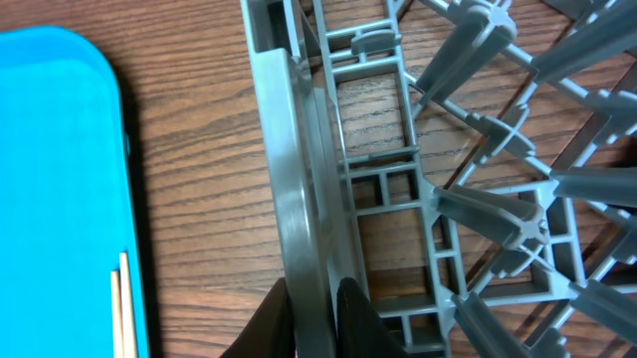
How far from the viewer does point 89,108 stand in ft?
0.65

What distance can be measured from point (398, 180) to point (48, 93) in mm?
224

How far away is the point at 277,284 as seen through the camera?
8.6cm

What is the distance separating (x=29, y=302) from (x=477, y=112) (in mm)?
299

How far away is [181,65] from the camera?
0.632 ft

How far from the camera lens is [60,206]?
0.673 ft

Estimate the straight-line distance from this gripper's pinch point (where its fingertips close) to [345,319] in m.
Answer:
0.03

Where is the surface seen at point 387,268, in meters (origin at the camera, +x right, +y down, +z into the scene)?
(0.039, 0.050, 0.176)

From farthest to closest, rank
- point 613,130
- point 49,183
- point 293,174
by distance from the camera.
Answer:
1. point 49,183
2. point 613,130
3. point 293,174

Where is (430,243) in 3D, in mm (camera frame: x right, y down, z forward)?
(57, 33, 162)

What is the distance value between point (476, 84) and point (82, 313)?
0.27 m

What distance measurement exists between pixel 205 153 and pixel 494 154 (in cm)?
15.6

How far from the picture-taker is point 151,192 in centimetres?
19.8

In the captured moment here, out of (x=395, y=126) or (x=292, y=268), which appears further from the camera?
(x=395, y=126)

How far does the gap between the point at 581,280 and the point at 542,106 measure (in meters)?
0.09

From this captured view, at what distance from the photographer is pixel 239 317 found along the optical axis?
0.627ft

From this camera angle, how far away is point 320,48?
16.6 cm

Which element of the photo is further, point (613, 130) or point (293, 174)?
point (613, 130)

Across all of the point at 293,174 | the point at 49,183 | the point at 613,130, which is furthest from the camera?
the point at 49,183

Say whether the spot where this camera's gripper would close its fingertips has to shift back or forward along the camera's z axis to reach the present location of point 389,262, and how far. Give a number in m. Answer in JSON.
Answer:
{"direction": "forward", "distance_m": 0.081}

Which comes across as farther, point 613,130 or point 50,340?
point 50,340

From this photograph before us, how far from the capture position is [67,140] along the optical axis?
20.3 centimetres

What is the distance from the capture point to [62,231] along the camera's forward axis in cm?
20.5

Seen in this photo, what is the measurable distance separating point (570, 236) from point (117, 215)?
246 mm

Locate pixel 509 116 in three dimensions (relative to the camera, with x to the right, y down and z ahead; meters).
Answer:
(0.095, -0.030, 0.157)

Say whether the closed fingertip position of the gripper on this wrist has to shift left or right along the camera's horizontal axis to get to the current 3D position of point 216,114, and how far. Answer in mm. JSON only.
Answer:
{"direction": "left", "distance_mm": 58}

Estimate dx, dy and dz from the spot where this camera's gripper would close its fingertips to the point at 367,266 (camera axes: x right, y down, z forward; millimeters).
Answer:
(29, 14, 82)
